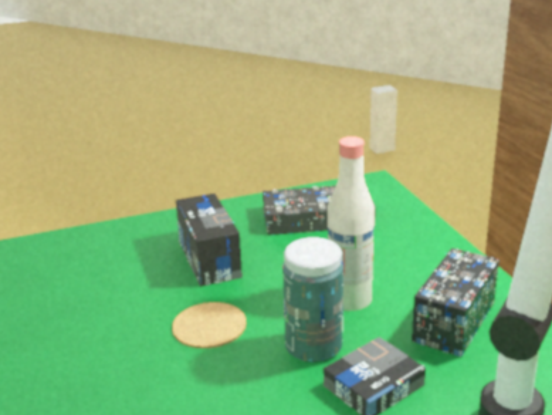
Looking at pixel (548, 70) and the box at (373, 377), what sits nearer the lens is the box at (373, 377).
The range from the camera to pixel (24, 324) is 103 centimetres.
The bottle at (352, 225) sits 97 centimetres from the camera.
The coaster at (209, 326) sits 100 centimetres from the camera.
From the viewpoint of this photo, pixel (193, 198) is 117 centimetres away.
